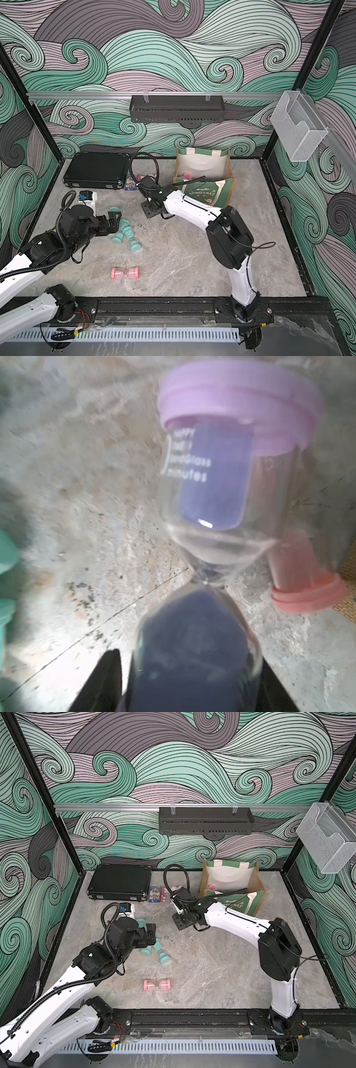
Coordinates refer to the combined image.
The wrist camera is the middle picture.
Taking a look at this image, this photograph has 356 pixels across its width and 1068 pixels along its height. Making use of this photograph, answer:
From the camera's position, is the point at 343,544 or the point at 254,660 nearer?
the point at 254,660

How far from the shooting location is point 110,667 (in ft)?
0.280

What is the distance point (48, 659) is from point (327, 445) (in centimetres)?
24.3

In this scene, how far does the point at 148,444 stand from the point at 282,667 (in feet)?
0.579

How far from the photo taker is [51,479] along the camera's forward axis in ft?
0.594

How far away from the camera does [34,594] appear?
0.183 metres

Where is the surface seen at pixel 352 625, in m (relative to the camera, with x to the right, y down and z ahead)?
(0.127, 0.061, 0.194)

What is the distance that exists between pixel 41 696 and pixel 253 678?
169mm

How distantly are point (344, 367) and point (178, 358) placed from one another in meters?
0.123

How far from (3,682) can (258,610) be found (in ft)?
0.592

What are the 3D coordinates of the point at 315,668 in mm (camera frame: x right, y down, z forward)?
(99, 90, 194)

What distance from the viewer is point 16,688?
0.606ft

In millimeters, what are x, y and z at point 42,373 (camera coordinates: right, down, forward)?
(-95, -105, 178)

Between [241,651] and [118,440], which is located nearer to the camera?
[241,651]

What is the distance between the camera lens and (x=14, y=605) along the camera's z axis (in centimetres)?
17.9

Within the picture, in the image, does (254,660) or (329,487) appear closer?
(254,660)

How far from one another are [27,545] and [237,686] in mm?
167

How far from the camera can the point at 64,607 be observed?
184mm

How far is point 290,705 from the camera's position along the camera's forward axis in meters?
0.070

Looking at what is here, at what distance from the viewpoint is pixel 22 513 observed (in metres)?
0.181

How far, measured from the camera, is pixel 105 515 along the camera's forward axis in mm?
184
